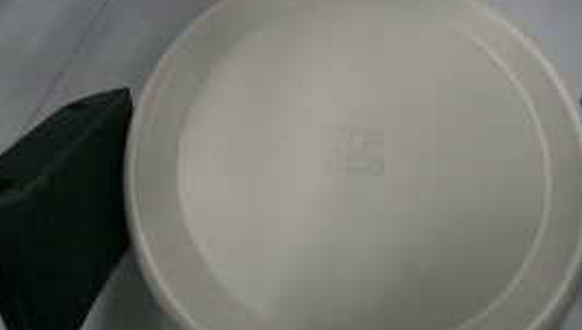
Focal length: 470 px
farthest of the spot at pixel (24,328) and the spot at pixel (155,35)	The spot at pixel (155,35)
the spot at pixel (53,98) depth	10.9 cm
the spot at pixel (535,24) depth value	11.1 cm
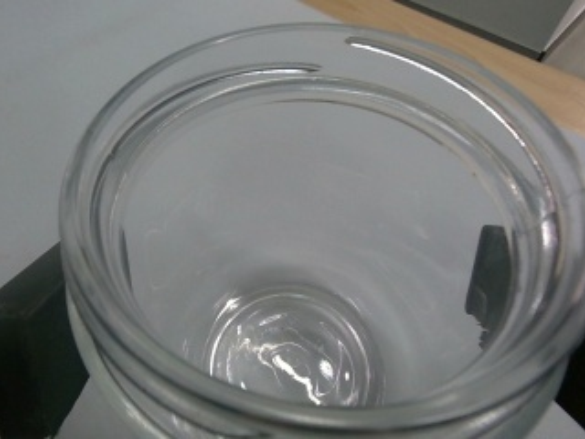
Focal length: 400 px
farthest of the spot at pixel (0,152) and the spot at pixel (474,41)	The spot at pixel (474,41)
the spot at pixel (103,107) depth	20.5 cm
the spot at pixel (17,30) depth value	25.7 cm
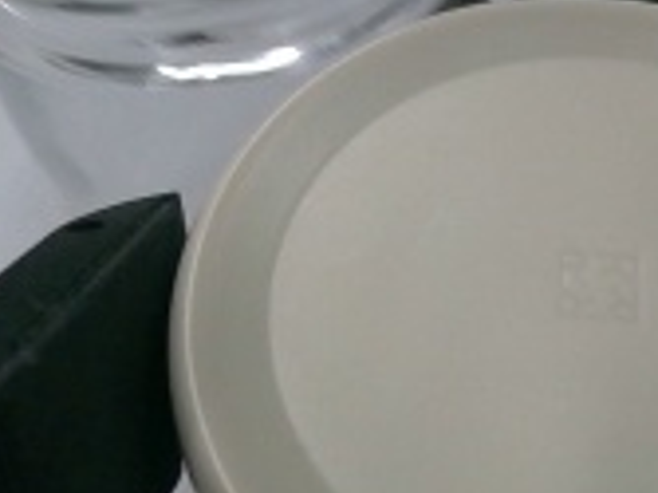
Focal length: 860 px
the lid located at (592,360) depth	7.8 cm
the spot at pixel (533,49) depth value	9.8 cm
